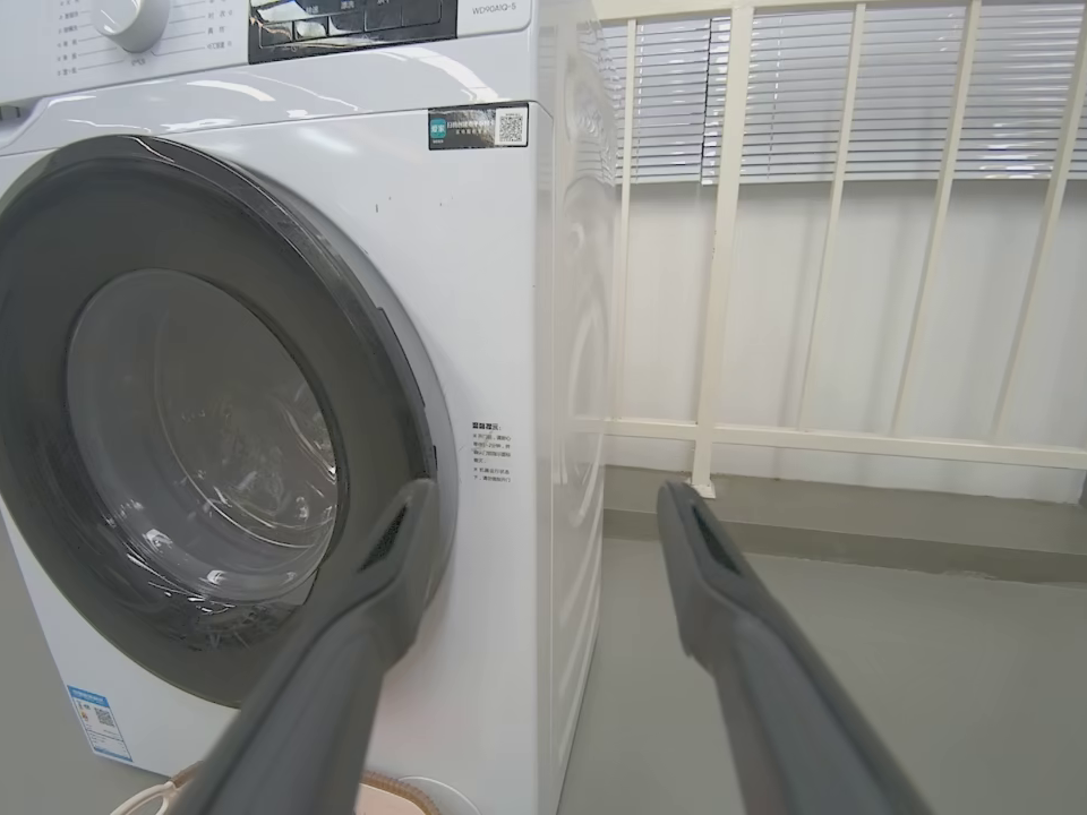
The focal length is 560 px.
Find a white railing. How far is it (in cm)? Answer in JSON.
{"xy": [991, 451], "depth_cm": 117.5}
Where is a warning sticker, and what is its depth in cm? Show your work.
Location: (488, 437)
Edge pixels: (491, 422), (491, 481)
Apparent span = 481 − 422 = 59 px
Physical span ≈ 4.5 cm
Depth = focal length × physical span / apparent span = 560 × 4.5 / 59 = 42.7 cm
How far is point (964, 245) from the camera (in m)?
1.165
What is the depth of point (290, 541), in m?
0.548
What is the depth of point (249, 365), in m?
0.483
